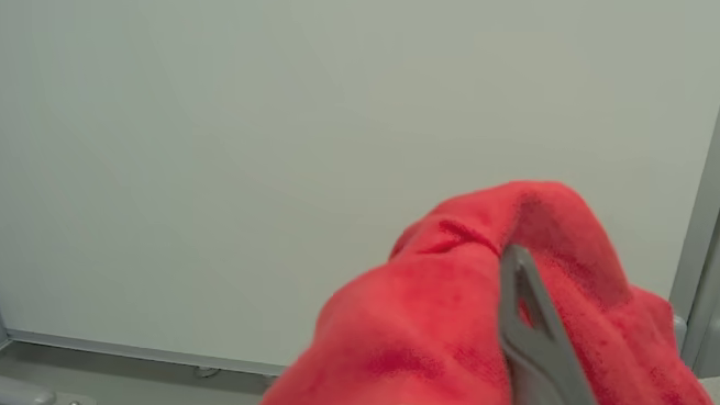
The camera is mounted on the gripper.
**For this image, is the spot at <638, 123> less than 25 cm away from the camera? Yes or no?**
no

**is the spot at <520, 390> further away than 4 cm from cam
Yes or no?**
yes

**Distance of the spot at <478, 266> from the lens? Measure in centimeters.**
The depth is 8.9 cm.

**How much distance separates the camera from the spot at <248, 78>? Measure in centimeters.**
The spot at <248, 78> sits about 65.9 cm away.

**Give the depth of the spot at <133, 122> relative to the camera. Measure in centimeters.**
That's 72.0 cm.

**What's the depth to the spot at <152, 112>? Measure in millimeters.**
Close to 708 mm.

